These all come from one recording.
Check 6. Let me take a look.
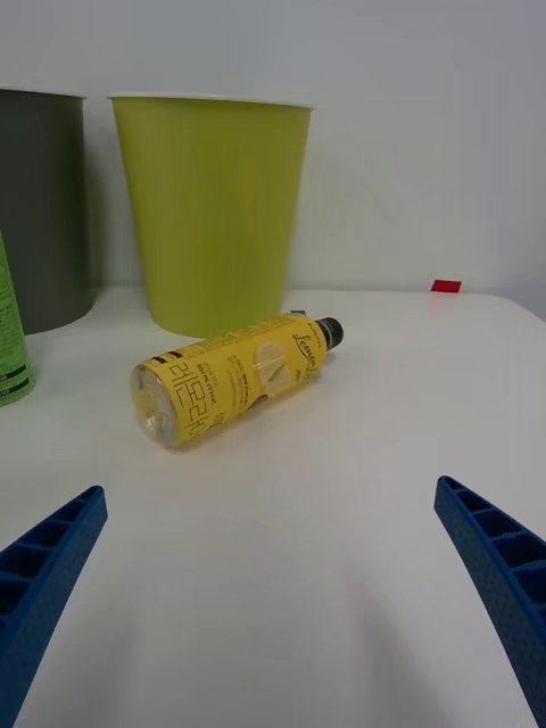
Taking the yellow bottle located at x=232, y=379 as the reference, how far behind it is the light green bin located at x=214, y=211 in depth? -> ~9.5 cm
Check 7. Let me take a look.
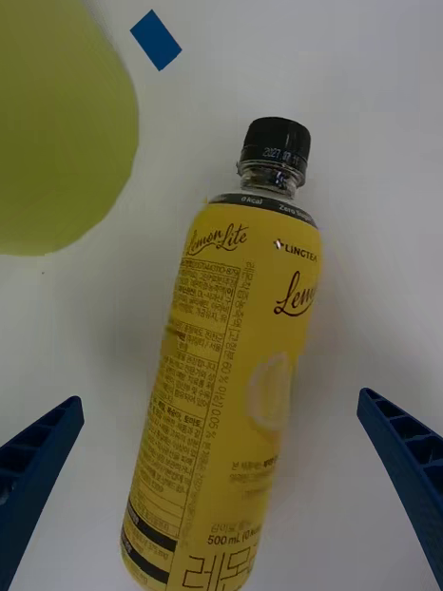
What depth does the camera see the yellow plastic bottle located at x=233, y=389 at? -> ~14.4 cm
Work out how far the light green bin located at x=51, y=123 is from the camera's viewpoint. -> ~16.1 cm
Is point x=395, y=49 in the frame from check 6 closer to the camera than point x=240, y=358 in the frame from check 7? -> no
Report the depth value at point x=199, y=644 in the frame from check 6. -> ~20.2 cm
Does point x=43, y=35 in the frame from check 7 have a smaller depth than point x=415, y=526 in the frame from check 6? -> yes
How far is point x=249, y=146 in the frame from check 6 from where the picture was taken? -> ~38.7 cm
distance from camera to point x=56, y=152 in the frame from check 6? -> ~41.8 cm
